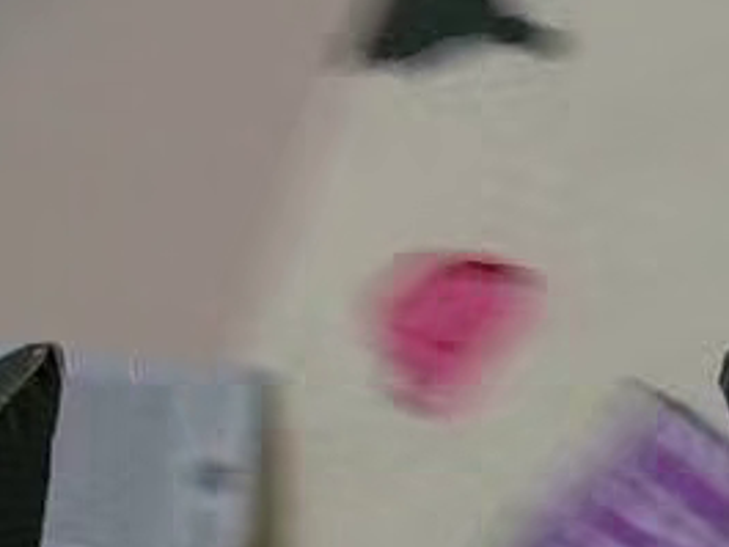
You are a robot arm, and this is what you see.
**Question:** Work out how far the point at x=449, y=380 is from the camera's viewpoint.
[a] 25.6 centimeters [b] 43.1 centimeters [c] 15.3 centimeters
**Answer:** b

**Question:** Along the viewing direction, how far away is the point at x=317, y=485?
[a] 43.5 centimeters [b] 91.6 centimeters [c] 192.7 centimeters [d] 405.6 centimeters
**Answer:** a

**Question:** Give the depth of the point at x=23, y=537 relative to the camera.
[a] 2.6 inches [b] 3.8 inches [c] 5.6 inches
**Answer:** b

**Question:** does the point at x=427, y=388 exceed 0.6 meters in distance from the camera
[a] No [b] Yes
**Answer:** a

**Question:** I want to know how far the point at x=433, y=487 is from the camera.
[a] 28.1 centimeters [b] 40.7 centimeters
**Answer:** b

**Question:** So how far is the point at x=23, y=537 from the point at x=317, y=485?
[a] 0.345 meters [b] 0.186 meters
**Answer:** a

